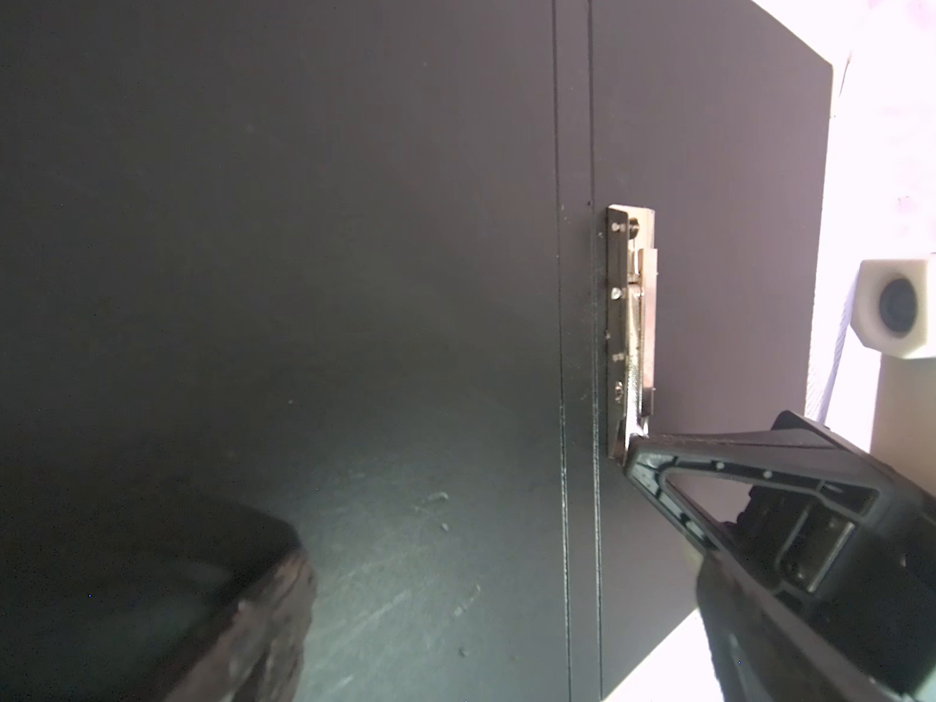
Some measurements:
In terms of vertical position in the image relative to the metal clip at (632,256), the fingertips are further down.
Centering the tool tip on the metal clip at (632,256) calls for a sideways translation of 2 inches right.
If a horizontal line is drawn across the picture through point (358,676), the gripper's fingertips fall above it.
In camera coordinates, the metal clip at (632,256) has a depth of 6 inches.
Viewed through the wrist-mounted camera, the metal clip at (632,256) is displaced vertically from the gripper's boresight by 2 inches up.
